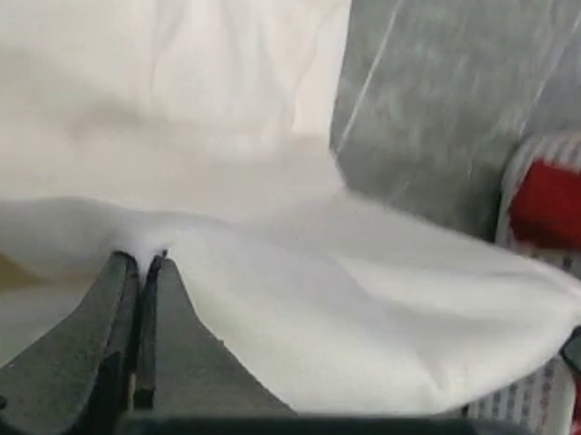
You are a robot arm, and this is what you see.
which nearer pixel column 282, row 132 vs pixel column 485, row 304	pixel column 485, row 304
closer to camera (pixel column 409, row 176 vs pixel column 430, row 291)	pixel column 430, row 291
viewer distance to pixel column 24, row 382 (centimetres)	7.9
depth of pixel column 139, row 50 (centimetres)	30.1
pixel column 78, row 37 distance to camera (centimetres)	28.0
